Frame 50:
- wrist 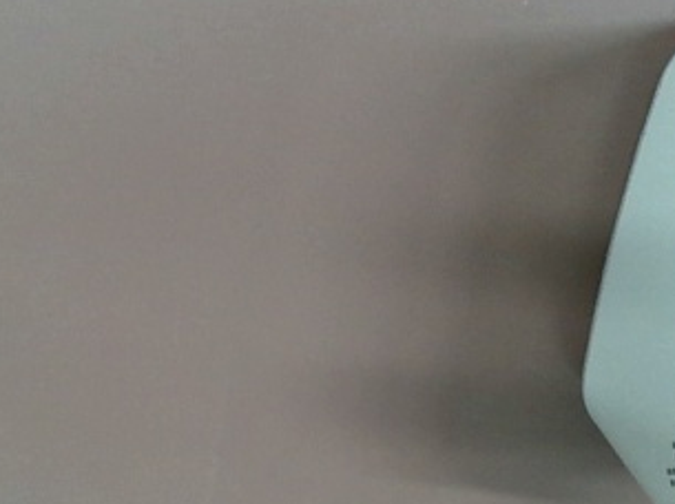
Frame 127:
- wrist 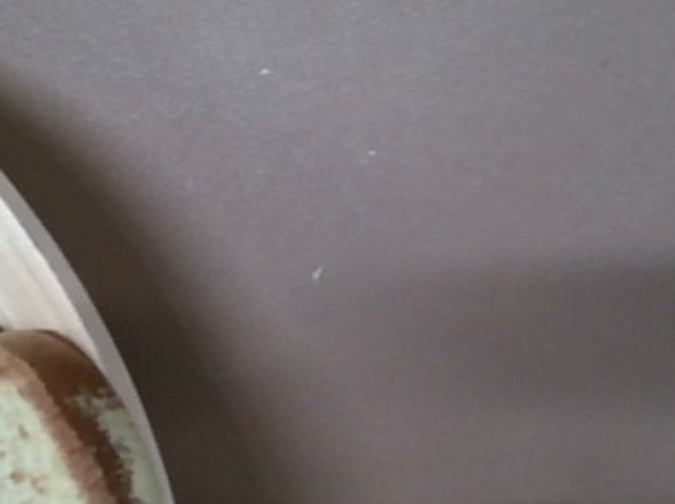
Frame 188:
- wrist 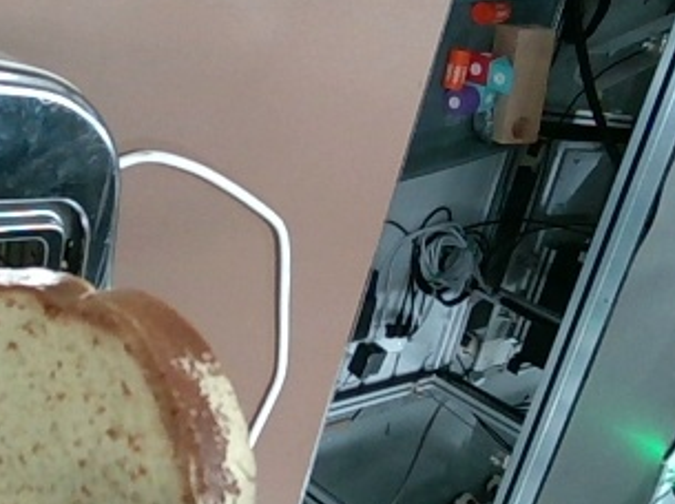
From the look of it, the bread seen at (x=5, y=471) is 171 mm from the camera.
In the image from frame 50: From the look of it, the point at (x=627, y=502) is 555 mm from the camera.
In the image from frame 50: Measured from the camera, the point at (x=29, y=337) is 510 mm away.
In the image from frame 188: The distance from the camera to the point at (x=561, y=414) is 1311 mm.
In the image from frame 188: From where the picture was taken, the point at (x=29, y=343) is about 162 mm away.
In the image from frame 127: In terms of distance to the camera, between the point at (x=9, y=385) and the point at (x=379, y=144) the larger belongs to the point at (x=379, y=144).
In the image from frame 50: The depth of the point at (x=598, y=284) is 517 mm.
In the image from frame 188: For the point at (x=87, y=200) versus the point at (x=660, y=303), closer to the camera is the point at (x=87, y=200).
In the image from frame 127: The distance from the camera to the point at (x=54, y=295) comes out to 161 mm.
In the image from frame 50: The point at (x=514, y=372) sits 529 mm from the camera.
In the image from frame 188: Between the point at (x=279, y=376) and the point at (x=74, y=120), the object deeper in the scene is the point at (x=279, y=376).
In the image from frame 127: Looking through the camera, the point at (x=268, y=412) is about 203 mm away.
